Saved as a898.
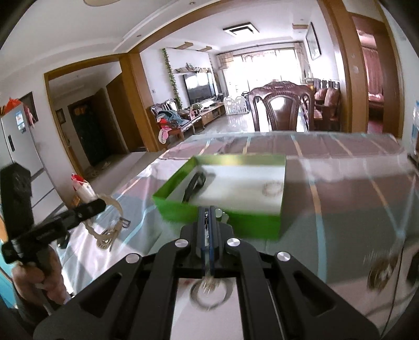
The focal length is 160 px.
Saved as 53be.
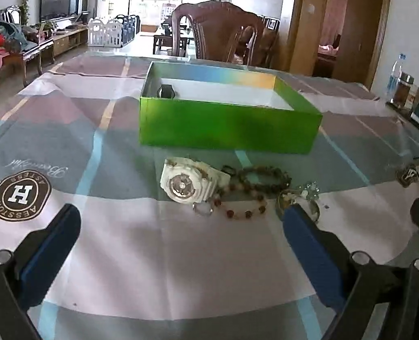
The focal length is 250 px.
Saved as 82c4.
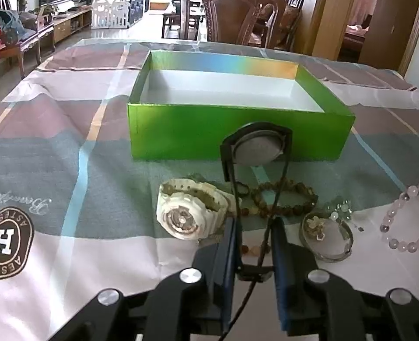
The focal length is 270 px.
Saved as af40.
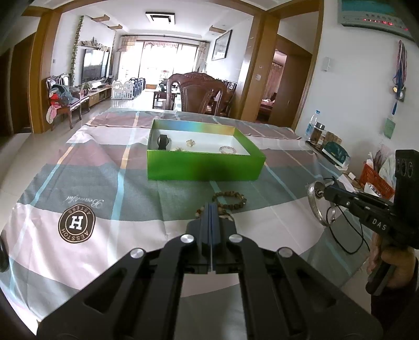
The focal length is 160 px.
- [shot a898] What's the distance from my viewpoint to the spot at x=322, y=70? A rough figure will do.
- 8 ft
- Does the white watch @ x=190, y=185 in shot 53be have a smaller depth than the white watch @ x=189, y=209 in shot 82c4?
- no
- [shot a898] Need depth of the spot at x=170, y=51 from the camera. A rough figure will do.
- 11 ft
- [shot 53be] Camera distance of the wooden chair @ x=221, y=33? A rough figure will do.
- 3 ft
